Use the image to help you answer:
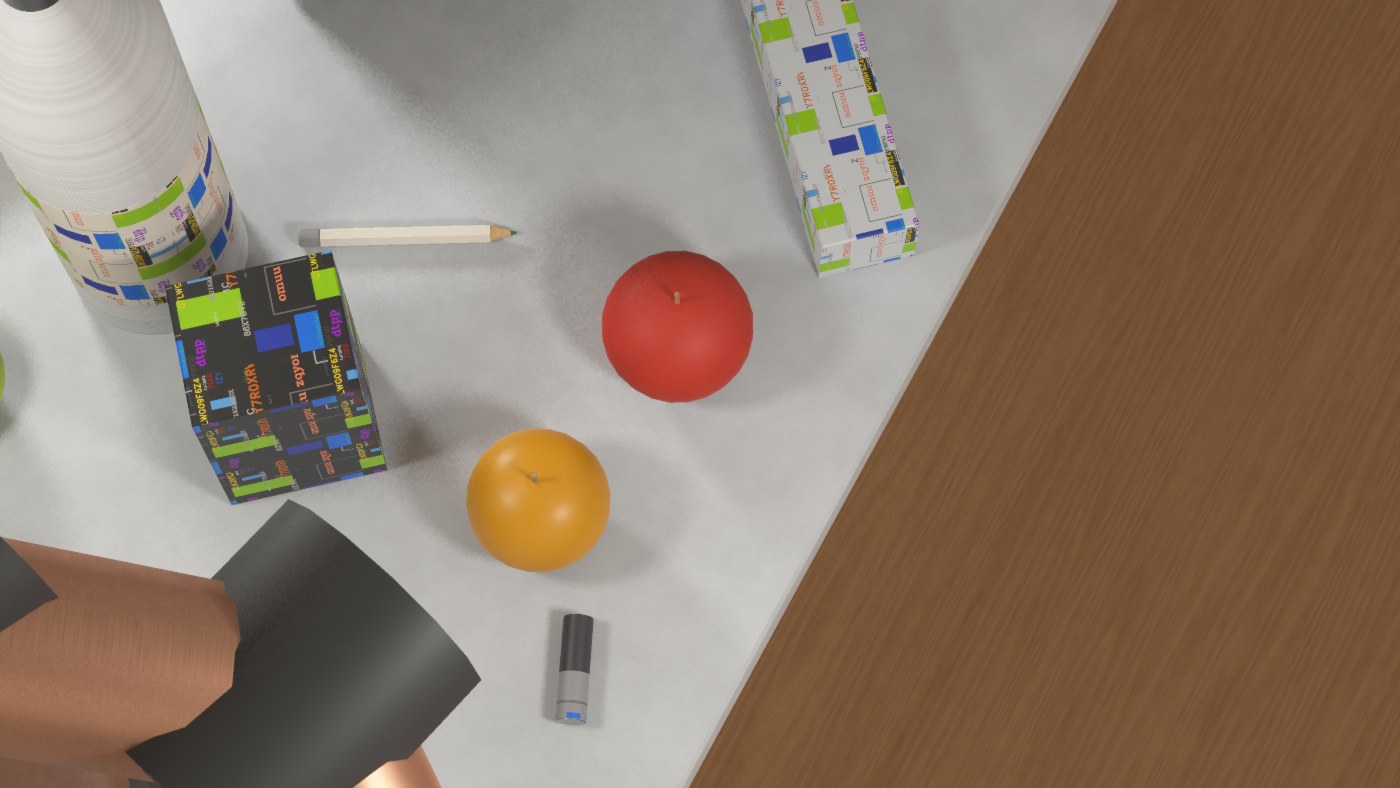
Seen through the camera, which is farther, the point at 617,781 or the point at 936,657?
the point at 936,657

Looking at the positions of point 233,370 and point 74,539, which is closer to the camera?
point 233,370

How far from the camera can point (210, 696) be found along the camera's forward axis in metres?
1.03

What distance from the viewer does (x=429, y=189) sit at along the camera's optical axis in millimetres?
1492

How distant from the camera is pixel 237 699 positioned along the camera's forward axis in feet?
3.39

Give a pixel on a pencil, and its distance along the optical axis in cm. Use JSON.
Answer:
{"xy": [401, 235], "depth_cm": 147.5}

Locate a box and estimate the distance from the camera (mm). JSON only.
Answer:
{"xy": [275, 377], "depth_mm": 1333}

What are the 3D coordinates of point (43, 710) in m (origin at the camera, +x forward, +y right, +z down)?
(1.011, -0.220, 0.106)

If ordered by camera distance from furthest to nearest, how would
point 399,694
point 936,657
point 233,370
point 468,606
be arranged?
point 936,657 > point 468,606 > point 233,370 > point 399,694

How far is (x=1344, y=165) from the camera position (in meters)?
2.43

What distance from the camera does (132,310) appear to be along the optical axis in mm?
1436

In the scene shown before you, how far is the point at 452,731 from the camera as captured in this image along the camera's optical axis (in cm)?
140.4

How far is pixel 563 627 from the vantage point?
1410 millimetres

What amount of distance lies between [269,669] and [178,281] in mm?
416

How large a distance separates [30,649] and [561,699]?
0.43 metres

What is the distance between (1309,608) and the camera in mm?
2309

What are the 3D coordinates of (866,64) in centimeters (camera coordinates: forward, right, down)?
(146.8, 8.1, -16.0)

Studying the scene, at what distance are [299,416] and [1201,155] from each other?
4.093 feet

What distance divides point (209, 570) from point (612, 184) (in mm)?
273
